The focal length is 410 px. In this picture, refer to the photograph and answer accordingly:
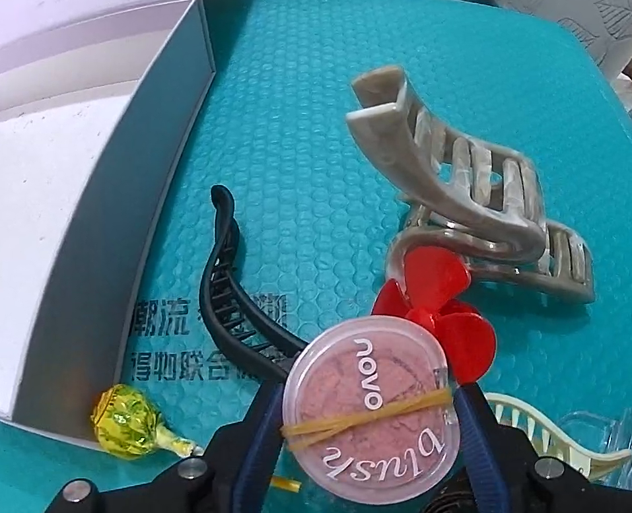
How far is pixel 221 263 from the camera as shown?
0.501 feet

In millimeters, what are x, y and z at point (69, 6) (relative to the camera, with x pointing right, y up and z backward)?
(-167, 166, -193)

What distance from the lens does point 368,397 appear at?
107 millimetres

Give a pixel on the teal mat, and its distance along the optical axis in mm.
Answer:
(302, 102), 214 mm

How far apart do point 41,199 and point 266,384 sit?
0.181 m

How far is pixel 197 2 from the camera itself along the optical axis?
0.190 metres

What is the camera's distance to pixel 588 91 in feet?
0.697

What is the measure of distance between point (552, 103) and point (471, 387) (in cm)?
19.7

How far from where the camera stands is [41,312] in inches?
3.96

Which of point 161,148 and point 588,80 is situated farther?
point 588,80

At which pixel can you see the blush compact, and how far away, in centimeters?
[371, 412], 10.3 centimeters

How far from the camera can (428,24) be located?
0.246 m

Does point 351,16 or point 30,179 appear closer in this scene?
point 30,179

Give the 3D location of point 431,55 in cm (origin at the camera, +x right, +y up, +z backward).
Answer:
(7.0, 13.0, -22.9)

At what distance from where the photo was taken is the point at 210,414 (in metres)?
0.137

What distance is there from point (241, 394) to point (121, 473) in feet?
0.193

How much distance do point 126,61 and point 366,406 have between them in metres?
0.250

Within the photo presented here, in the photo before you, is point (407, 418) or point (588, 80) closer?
point (407, 418)

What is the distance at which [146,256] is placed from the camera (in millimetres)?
171
